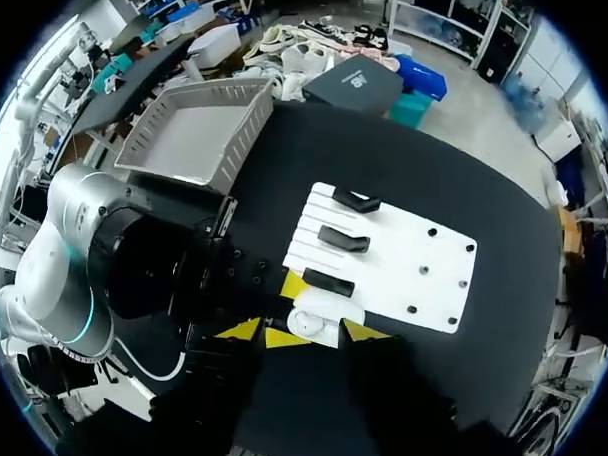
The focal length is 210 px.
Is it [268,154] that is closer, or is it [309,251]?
[309,251]

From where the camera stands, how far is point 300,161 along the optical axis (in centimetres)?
35.0

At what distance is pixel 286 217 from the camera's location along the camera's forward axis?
32.6 centimetres

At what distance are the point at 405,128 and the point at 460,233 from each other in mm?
223

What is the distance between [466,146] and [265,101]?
1.581 metres

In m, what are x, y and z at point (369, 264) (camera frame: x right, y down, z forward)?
(0.093, 0.051, 0.286)

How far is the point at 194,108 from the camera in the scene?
0.438 m

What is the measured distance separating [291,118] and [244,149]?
0.117 meters

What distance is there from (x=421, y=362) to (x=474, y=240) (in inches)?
8.63

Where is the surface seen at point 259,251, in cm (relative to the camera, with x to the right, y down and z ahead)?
(-6.8, 3.6, 31.7)

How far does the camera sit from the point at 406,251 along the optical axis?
284 mm

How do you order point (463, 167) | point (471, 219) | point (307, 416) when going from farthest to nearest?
point (463, 167), point (471, 219), point (307, 416)

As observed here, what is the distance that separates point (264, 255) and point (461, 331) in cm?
35.1

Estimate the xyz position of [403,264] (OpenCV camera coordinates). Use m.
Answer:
(0.145, 0.051, 0.280)

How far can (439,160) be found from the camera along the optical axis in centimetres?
32.3

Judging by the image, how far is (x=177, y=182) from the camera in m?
0.354

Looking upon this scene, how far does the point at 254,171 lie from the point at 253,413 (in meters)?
0.428

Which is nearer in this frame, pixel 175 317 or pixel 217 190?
pixel 175 317

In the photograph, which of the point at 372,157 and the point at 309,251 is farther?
the point at 372,157

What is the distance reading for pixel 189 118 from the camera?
43.0 centimetres

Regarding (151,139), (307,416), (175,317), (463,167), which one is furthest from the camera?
(151,139)

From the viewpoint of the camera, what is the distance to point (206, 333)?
0.291 meters

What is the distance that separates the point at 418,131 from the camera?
0.344m
